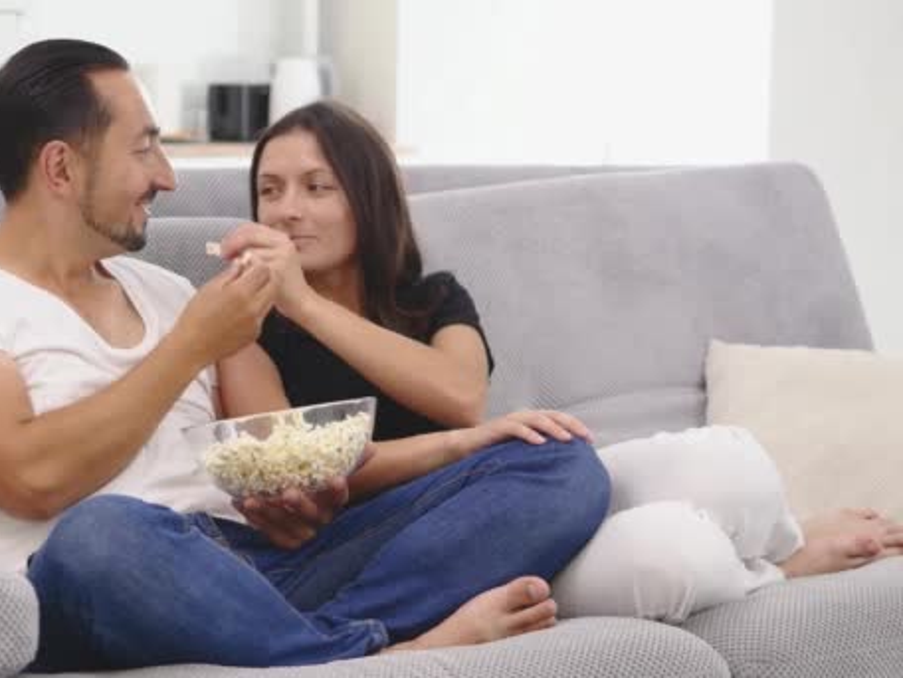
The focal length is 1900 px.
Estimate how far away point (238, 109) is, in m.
5.910
